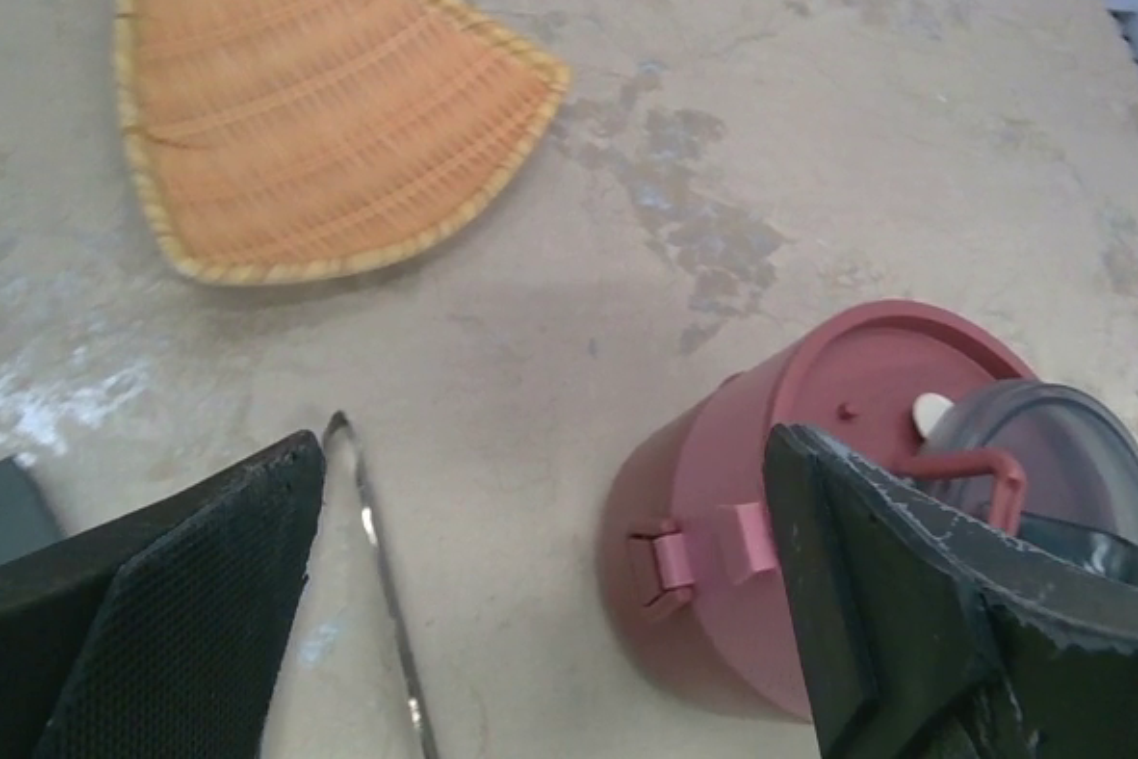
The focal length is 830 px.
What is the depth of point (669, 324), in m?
0.47
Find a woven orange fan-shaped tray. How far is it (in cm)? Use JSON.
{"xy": [336, 108], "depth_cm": 43.5}
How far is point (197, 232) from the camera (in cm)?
36.2
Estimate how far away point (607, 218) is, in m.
0.49
